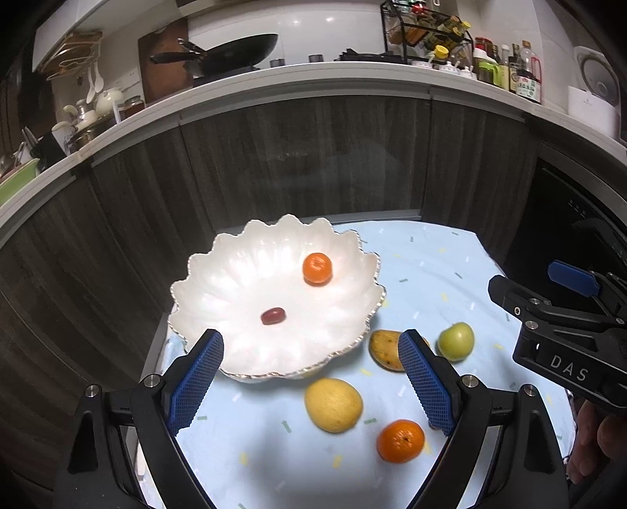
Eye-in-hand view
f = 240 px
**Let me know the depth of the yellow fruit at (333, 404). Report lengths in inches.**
That's 7.6 inches.

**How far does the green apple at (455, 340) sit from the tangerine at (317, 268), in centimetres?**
Somewhere around 21.1 centimetres.

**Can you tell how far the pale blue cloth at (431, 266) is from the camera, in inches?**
It's 14.6 inches away.

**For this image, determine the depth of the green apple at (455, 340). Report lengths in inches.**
9.1 inches from the camera.

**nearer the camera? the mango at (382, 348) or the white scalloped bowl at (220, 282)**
The mango, I think.

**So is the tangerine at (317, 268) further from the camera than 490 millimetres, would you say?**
no

